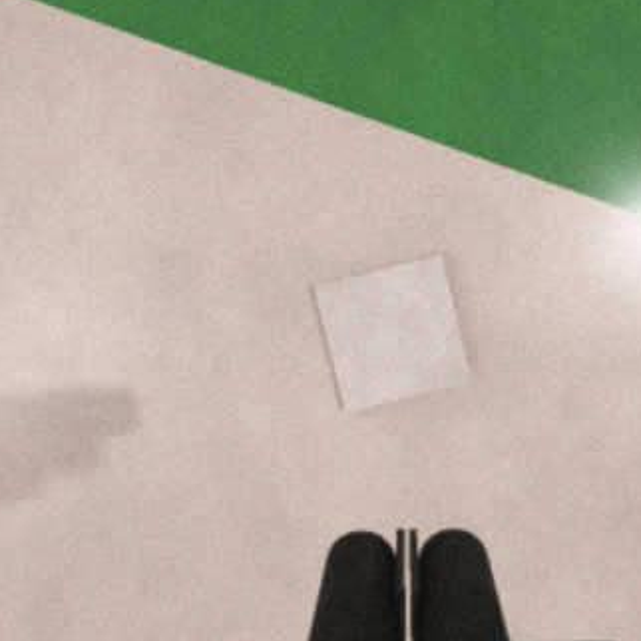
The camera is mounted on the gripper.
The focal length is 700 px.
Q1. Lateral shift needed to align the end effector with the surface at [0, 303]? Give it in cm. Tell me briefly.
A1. Best guess: 20.3 cm to the left.

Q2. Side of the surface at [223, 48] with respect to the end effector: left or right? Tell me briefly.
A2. From what I can see, left.

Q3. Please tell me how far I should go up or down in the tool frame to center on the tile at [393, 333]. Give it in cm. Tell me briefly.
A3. Offset is 0.8 cm up.

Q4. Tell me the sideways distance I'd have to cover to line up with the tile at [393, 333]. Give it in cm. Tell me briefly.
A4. About 0.5 cm to the left, I think.

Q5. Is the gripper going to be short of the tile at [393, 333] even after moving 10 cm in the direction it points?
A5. Yes

